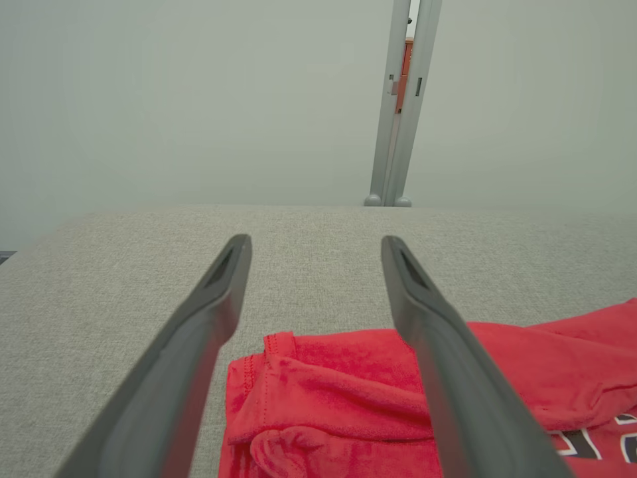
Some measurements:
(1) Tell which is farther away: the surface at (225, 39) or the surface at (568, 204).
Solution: The surface at (568, 204).
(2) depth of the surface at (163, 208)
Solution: 42.4 cm.
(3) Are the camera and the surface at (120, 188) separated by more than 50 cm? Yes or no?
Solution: Yes.
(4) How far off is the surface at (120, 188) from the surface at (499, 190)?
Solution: 88.5 cm.
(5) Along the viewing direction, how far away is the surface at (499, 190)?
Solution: 76.2 cm.
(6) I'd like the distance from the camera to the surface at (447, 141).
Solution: 69.2 cm.
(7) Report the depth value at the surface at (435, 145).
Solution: 69.6 cm.
